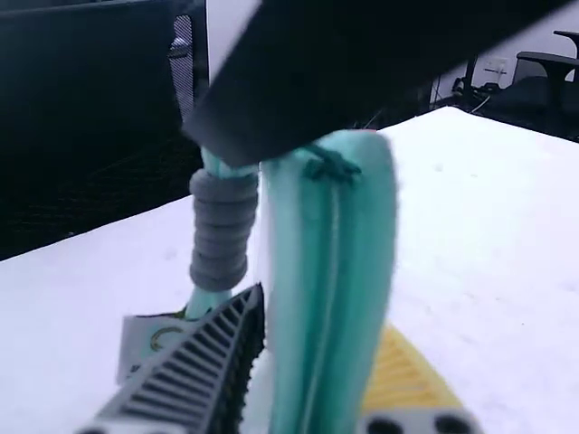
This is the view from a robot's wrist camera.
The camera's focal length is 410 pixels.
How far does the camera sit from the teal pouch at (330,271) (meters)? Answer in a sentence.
The distance from the camera to the teal pouch at (330,271) is 0.082 meters.
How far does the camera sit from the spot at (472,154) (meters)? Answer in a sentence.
The distance from the camera to the spot at (472,154) is 0.518 meters.
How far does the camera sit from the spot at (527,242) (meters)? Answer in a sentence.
The distance from the camera to the spot at (527,242) is 0.383 meters.
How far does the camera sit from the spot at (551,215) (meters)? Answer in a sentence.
The distance from the camera to the spot at (551,215) is 0.416 meters.
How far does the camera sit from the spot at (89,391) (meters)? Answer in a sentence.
The distance from the camera to the spot at (89,391) is 0.276 meters.
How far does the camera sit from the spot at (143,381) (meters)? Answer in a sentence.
The distance from the camera to the spot at (143,381) is 0.087 meters.
